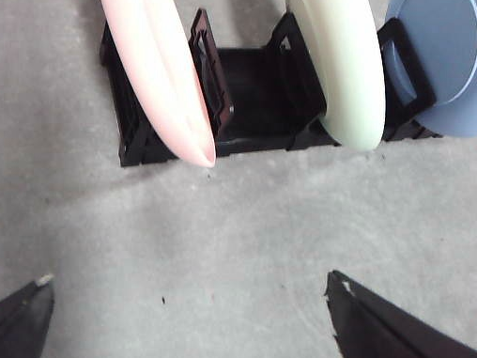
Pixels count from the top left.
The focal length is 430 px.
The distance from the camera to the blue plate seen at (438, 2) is 16.0 inches.
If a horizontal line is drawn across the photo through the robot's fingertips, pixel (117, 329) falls below it.
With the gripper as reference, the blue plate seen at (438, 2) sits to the right.
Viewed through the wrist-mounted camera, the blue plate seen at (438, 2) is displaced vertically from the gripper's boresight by 3.6 inches up.
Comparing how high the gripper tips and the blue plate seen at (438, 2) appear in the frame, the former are lower.
